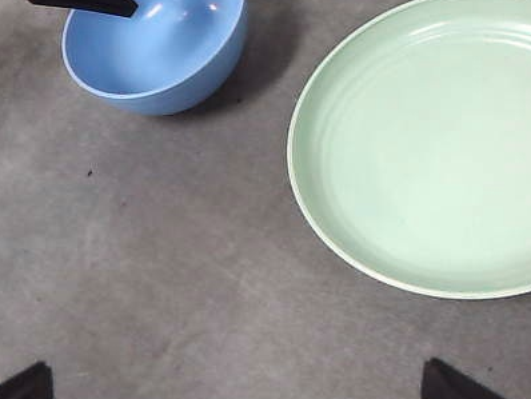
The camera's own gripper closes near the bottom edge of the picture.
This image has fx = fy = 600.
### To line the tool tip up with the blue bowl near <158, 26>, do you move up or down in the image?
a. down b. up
b

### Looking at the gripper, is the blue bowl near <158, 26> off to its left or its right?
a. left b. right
a

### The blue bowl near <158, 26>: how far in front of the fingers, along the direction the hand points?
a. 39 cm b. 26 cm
a

